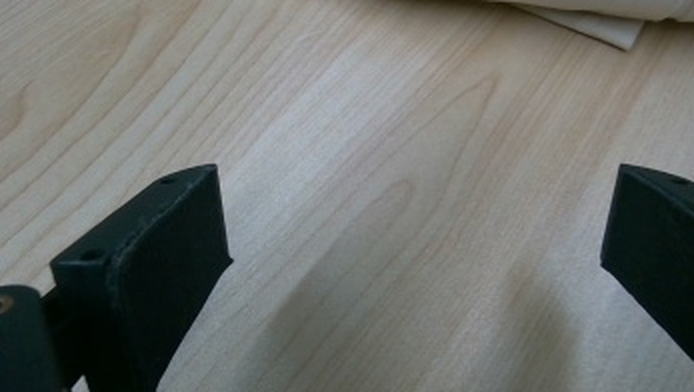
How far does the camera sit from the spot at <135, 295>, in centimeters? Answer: The camera is 6.7 cm from the spot at <135, 295>.
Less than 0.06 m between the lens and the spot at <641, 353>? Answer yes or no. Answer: No.
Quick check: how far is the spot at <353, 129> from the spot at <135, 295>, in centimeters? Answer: I'd say 8.7 cm.
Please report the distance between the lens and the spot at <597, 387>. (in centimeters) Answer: Roughly 10.1 cm.
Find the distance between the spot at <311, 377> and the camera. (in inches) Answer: I'd estimate 4.3 in.
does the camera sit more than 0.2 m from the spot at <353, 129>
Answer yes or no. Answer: No.
